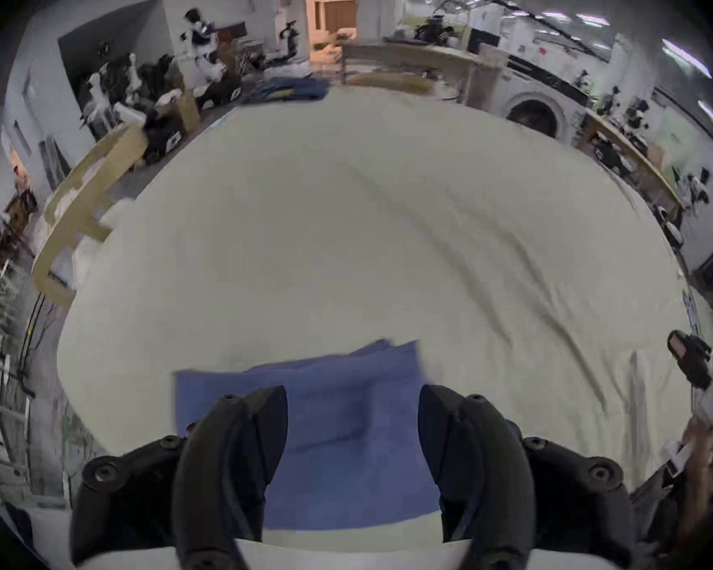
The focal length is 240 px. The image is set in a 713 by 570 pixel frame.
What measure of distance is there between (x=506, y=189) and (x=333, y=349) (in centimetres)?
41.7

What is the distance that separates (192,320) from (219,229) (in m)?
0.144

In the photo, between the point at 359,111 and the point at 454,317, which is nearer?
the point at 454,317

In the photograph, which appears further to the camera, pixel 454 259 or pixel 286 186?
pixel 286 186

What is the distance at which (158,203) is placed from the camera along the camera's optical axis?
1.139 ft

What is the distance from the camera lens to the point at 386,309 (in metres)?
0.247

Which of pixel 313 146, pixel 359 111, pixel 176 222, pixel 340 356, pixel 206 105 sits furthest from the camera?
pixel 206 105

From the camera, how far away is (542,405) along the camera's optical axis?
0.615ft

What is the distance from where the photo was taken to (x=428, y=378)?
0.694ft

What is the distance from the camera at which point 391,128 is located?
1.569ft

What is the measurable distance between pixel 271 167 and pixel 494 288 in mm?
412

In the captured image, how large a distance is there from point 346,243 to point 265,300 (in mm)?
120

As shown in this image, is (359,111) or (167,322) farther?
(359,111)

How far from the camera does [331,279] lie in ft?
0.867

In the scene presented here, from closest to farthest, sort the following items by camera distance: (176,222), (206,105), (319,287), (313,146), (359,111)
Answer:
(319,287)
(176,222)
(313,146)
(359,111)
(206,105)

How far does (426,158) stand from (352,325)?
0.358 m

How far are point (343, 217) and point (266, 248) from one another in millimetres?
111

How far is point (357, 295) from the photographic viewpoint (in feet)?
0.836

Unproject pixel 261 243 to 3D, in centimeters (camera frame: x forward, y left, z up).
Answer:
(29.0, 12.4, 5.4)

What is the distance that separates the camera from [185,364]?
20.6cm

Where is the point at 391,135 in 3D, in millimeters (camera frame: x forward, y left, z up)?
(452, -79, 329)

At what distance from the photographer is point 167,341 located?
8.55 inches

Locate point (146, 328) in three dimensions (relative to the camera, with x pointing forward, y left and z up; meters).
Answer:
(0.223, 0.270, -0.057)
